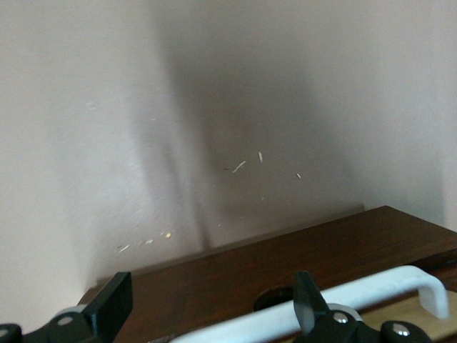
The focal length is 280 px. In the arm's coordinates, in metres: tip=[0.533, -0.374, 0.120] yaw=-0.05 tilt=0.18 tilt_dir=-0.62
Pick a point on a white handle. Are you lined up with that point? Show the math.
White handle: pixel (272, 323)
Where the gripper would land: (202, 213)
Gap right in the image ~ 0.028 m
Gap up in the image ~ -0.012 m
Image right, in the arm's axes = (cos(yaw), sin(yaw)) = (cos(-0.05), sin(-0.05)) = (0.999, -0.050)
Image up, in the arm's axes = (-sin(yaw), cos(yaw)) = (0.050, 0.999)
Move = gap right * image right + gap up * image up = 0.028 * (0.999, -0.050) + (-0.012) * (0.050, 0.999) = (0.027, -0.013) m
New position = tip + move = (0.533, -0.374) + (0.027, -0.013) = (0.560, -0.387) m
Distance to move = sqrt(0.027**2 + (-0.013)**2) = 0.030 m
Lined up (within 0.02 m)? 0.030 >= 0.02, so no
